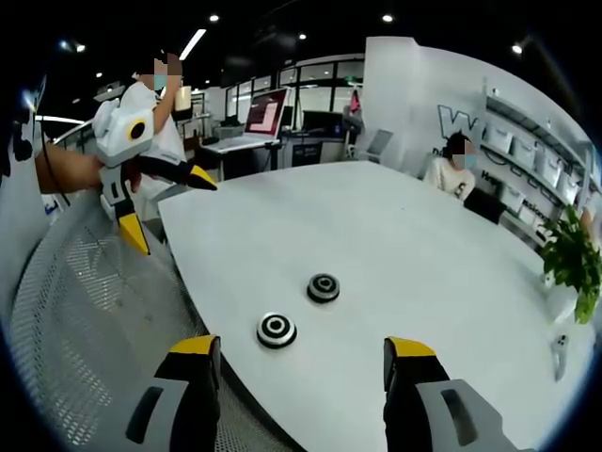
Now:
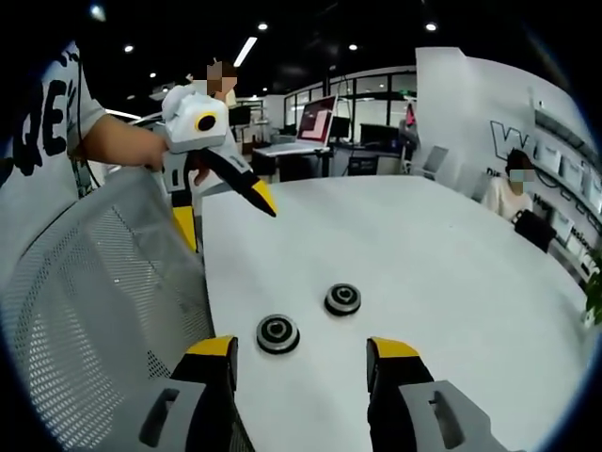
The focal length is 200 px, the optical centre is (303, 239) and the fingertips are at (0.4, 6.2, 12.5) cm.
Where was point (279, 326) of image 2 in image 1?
[278, 322]
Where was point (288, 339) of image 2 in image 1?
[287, 333]
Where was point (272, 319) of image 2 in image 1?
[270, 317]
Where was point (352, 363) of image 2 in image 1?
[347, 348]
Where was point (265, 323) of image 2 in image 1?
[264, 321]
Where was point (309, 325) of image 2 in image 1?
[299, 316]
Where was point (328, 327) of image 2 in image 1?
[315, 315]
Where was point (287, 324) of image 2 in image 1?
[284, 320]
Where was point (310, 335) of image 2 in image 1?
[303, 325]
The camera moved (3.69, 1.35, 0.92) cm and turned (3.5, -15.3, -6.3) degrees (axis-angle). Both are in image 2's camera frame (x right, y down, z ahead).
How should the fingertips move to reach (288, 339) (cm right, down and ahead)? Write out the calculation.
Match in image 1: (287, 333)
Lens distortion: small
With the camera's turn undone = (287, 333) rotated by (-3.5, 15.3, 6.3) degrees = (330, 350)
Disparity in x = 330 − 288 = 42 px
Pixels from centre = 330 − 303 = 27 px
Depth = (focal length × move right − pixels from centre × move ahead) ÷ disparity = (200 × 3.69 − 27 × 0.92) ÷ 42 = (738 − 24.84) ÷ 42 = 713.16 ÷ 42 = 17.0 cm
Right of the camera ≈ -1.4 cm
Down from the camera ≈ 9.4 cm
From the fingertips = (right, down, depth) − fingertips = (-1.4, 9.4, 17.0) − (0.4, 6.2, 12.5) = (-1.8, 3.2, 4.5) cm
Would the fingertips close on that exact spot? no
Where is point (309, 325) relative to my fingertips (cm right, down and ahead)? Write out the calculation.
Match in image 1: (299, 316)
Lens distortion: small
With the camera's turn undone = (299, 316) rotated by (-3.5, 15.3, 6.3) degrees = (344, 335)
Disparity in x = 344 − 309 = 35 px
Pixels from centre = 344 − 303 = 41 px
Depth = (focal length × move right − pixels from centre × move ahead) ÷ disparity = (200 × 3.69 − 41 × 0.92) ÷ 35 = (738 − 37.72) ÷ 35 = 700.28 ÷ 35 = 20.0 cm
Right of the camera ≈ 0.7 cm
Down from the camera ≈ 9.2 cm
From the fingertips = (right, down, depth) − fingertips = (0.7, 9.2, 20.0) − (0.4, 6.2, 12.5) = (0.3, 3.0, 7.5) cm
Would the fingertips close on that exact spot? no
